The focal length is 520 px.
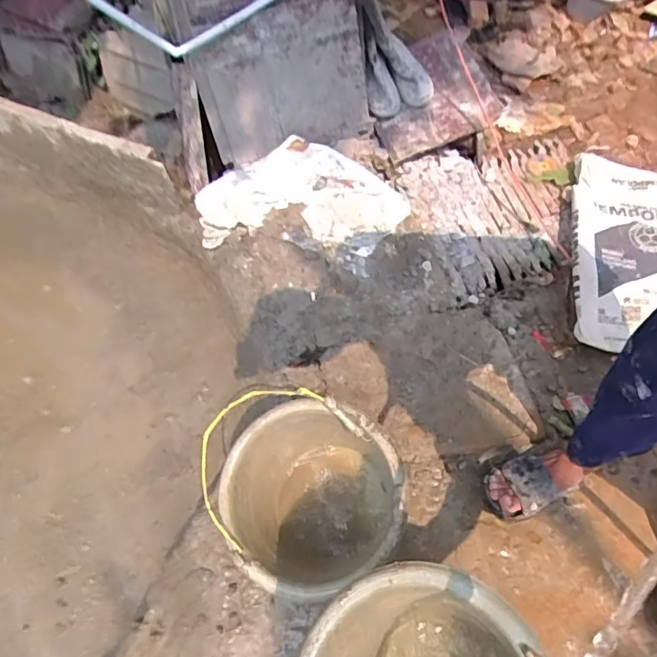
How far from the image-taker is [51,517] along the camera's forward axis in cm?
120.6

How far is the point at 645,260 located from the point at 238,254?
95.8 cm

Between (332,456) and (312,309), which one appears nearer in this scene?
(332,456)

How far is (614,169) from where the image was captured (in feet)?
4.823

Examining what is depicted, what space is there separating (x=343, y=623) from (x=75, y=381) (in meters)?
1.084

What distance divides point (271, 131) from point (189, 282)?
462 millimetres

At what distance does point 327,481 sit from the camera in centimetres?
92.3

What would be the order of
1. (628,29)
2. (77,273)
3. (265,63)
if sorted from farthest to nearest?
(628,29)
(77,273)
(265,63)

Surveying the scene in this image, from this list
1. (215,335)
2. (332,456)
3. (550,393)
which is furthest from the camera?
(215,335)

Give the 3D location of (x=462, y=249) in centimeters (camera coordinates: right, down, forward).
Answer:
(33.6, -19.7, 129.6)

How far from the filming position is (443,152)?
1.420 metres

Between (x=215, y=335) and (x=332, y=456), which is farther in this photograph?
(x=215, y=335)

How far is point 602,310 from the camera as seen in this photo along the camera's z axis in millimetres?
1110

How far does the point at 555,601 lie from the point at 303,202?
1018 mm

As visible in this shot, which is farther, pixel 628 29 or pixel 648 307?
pixel 628 29

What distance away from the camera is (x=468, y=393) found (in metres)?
1.026

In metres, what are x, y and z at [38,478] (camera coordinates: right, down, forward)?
(-0.695, 0.360, 1.259)

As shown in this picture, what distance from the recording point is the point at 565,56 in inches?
83.70

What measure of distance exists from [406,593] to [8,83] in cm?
227.2

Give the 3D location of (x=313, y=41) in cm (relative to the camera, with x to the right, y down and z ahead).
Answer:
(-3.3, -68.0, 126.6)

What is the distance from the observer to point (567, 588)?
0.867 meters

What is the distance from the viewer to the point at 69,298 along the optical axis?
156.0cm

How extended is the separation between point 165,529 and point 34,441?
1.396ft
